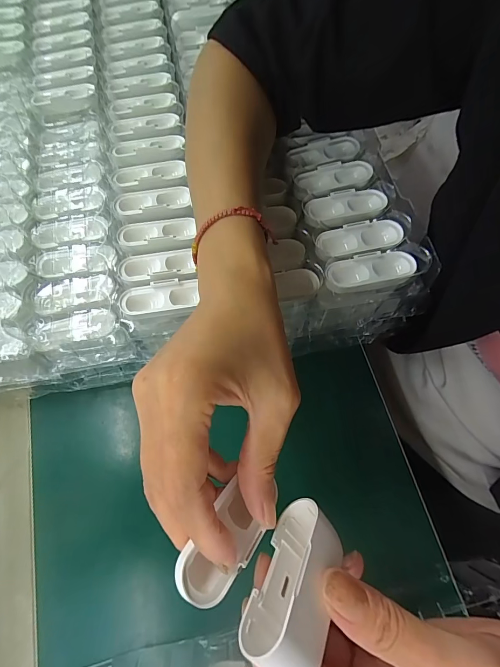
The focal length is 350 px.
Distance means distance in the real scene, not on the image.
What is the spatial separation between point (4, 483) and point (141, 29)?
0.48 meters

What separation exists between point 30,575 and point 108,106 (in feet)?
1.36

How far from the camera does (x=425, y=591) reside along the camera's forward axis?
0.824ft

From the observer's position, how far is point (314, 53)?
0.23 meters

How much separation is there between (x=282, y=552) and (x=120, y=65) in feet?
1.50

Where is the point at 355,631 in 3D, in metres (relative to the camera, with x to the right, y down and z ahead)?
(0.041, 0.118, 0.139)

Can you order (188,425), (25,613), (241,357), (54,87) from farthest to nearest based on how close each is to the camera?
1. (54,87)
2. (25,613)
3. (241,357)
4. (188,425)

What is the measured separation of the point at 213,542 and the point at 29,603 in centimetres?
21.2

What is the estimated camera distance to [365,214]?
291mm

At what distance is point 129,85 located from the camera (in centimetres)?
33.9

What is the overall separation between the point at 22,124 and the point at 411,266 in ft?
1.27

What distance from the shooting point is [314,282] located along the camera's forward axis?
261mm

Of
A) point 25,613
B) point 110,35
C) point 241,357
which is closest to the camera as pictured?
point 241,357

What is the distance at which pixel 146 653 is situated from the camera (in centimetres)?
23.0

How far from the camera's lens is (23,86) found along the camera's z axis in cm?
34.8

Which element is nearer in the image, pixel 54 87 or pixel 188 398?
pixel 188 398

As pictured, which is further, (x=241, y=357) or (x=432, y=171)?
(x=432, y=171)

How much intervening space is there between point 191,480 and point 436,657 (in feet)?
0.35

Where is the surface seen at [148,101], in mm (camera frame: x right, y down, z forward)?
(-100, -222, 331)

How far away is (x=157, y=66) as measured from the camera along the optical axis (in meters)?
0.36

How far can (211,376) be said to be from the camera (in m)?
0.14

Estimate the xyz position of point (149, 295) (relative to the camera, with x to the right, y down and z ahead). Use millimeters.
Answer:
(-74, -26, 246)

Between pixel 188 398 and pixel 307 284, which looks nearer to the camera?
pixel 188 398
